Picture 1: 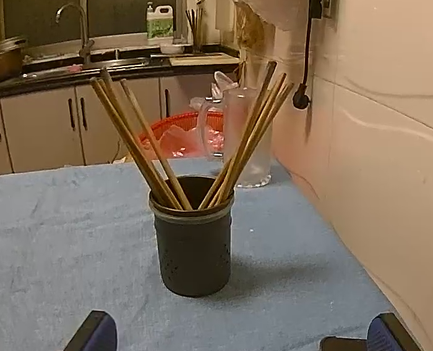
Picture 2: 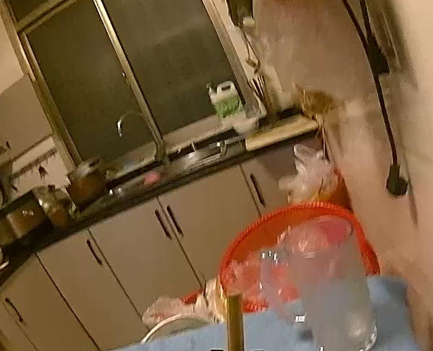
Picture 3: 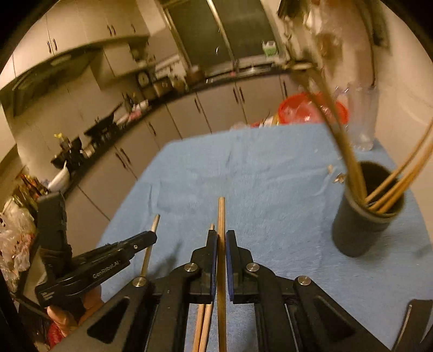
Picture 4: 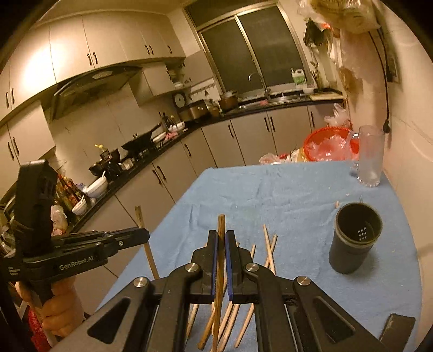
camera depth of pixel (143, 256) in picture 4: 40 cm.
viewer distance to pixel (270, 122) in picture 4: 133 cm.
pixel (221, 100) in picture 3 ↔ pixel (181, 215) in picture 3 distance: 129 cm.
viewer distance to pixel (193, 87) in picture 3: 140 cm.
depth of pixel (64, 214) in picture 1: 52 cm.
